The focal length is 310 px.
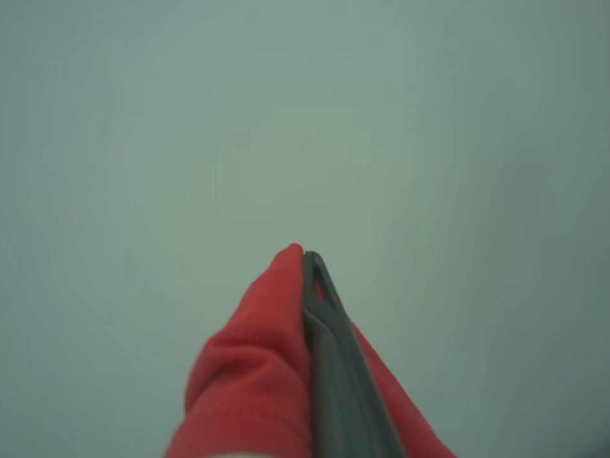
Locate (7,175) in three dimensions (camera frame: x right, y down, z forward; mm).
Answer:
(-432, -78, 446)

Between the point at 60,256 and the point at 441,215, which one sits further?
the point at 441,215

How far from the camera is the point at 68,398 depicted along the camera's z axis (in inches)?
16.43

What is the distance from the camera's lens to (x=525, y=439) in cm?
50.5

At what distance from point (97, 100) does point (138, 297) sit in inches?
11.96

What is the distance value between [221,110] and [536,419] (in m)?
0.769

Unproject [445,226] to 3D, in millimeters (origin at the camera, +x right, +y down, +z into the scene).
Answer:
(240, -6, 527)

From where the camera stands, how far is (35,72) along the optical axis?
1.440ft

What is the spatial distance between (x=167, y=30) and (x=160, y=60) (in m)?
0.044

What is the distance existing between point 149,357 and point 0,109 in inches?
16.35

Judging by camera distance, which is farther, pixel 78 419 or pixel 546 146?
pixel 546 146

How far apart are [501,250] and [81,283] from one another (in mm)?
681

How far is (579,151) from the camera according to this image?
21.42 inches

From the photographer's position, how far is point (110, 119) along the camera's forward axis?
1.585 ft

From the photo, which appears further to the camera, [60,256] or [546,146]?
[546,146]

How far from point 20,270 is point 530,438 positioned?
0.880 m

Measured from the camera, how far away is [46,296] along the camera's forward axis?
43.3 cm

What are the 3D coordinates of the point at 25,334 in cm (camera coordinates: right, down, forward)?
(-39.6, 14.9, 42.0)

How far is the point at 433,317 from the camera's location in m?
0.518

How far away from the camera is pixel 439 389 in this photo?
502mm

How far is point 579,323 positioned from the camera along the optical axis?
0.563m
